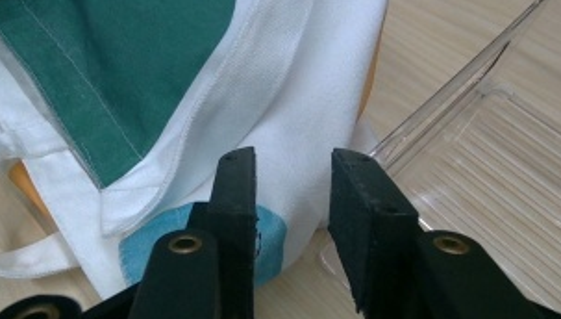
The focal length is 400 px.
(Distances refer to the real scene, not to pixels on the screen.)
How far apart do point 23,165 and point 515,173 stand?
0.842ft

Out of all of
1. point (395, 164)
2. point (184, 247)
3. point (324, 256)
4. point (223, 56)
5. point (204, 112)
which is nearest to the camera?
point (184, 247)

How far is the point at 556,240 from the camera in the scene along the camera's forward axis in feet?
0.664

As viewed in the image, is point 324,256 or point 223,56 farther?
point 324,256

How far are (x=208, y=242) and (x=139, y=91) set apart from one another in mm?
142

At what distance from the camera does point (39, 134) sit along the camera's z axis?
20.5 cm

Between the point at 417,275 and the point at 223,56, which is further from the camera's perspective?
the point at 223,56

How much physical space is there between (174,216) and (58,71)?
122 mm

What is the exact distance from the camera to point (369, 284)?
8.0 centimetres

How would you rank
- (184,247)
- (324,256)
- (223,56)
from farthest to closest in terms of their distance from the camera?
1. (324,256)
2. (223,56)
3. (184,247)

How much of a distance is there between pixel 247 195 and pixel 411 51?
210 mm

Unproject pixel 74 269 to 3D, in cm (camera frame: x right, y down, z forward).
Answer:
(-10.4, 5.6, 19.8)

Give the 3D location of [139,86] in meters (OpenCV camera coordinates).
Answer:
(-0.069, -0.036, 0.192)

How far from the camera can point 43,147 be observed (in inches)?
7.90

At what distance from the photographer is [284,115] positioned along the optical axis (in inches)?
6.20

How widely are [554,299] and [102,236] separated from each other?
20.5cm

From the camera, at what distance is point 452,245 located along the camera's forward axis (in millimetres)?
75

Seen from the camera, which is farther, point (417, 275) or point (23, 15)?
point (23, 15)

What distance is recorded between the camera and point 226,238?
76mm

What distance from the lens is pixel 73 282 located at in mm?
195

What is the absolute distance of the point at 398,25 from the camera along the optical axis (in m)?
0.267

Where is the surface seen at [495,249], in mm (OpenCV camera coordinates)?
(104, 43, 200)

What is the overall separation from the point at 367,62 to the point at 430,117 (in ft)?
0.269
